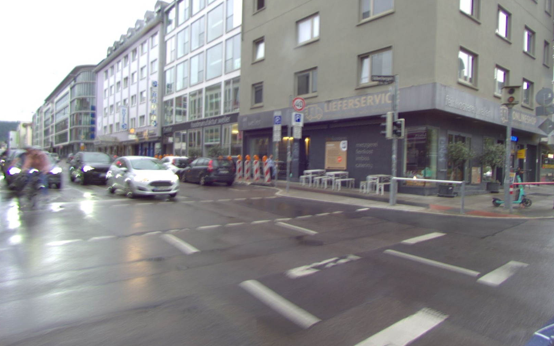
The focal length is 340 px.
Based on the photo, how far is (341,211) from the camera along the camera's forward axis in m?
10.2

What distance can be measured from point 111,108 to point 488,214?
5241 centimetres

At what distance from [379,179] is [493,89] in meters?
7.24

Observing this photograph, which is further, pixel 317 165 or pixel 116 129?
pixel 116 129

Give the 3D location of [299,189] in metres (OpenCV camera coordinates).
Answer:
(1.08, 0.75, 16.44)

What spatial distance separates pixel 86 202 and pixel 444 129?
1462cm

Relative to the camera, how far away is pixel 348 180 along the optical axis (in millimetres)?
16417

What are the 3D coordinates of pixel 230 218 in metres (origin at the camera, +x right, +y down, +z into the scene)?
(-1.17, 1.12, 8.64)

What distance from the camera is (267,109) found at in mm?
21449

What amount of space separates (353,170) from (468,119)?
5.75 m

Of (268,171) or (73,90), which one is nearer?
(268,171)

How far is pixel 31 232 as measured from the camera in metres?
6.57

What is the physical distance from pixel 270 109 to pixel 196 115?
434 inches

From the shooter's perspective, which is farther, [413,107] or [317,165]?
[317,165]

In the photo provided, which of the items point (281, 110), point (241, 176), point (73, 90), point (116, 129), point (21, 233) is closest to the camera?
point (21, 233)

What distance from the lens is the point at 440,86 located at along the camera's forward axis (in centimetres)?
1401

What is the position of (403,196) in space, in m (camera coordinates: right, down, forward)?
(5.20, 0.94, 13.92)

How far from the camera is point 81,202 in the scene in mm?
11054

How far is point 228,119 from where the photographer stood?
1028 inches

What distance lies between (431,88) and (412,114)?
158cm

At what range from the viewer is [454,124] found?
51.4 ft

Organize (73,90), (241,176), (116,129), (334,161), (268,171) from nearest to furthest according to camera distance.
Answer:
(334,161)
(268,171)
(241,176)
(116,129)
(73,90)

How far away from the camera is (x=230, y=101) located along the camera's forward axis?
25.7 metres
